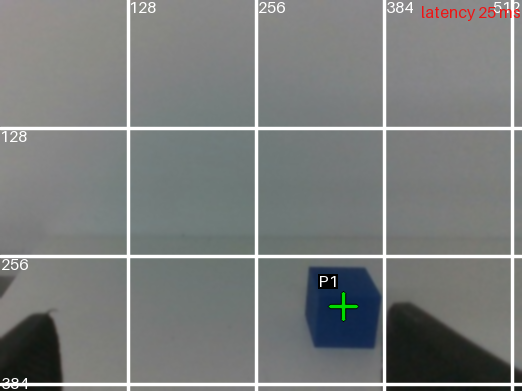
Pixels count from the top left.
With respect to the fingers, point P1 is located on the right.
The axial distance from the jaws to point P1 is 27.8 centimeters.
